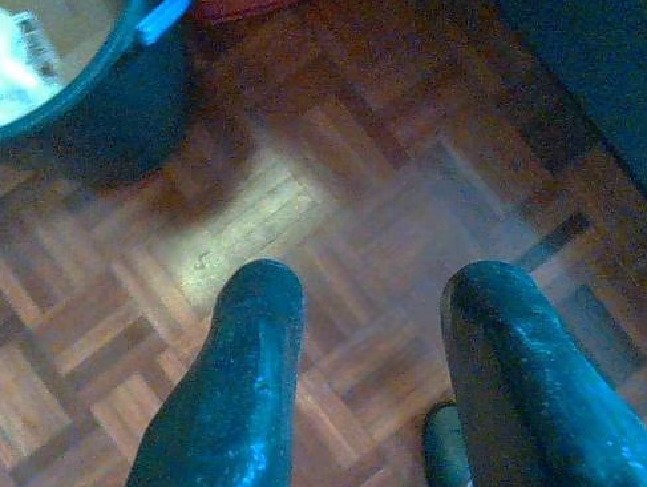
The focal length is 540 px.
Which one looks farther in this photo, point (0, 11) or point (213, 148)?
point (213, 148)

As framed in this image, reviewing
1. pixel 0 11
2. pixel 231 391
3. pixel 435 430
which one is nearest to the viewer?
pixel 231 391

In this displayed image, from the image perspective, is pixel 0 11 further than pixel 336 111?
No

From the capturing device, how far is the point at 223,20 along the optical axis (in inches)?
25.78

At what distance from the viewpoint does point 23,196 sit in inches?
26.43

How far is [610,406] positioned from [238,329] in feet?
0.15

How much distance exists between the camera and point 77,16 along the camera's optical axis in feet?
1.63

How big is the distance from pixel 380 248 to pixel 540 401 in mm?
594

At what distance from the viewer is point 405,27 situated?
0.68 meters

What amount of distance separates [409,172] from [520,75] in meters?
0.18

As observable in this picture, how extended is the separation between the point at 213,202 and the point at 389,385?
309 millimetres

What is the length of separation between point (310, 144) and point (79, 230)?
305 millimetres

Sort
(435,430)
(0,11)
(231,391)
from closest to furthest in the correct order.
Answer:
1. (231,391)
2. (0,11)
3. (435,430)

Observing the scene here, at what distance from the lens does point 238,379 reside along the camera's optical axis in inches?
2.47

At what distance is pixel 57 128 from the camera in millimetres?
413

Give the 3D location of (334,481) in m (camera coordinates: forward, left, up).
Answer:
(0.623, -0.012, -0.282)

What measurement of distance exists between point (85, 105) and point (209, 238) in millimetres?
276

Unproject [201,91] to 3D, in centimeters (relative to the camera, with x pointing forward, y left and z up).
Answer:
(67.6, 15.3, 18.9)

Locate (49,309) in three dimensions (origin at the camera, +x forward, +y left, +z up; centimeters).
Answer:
(65.5, 33.5, -8.1)

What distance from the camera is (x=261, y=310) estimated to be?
0.08m

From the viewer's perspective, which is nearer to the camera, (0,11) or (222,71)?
(0,11)

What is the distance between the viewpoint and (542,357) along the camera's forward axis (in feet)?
0.22

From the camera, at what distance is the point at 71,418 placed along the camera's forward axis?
64.0 cm
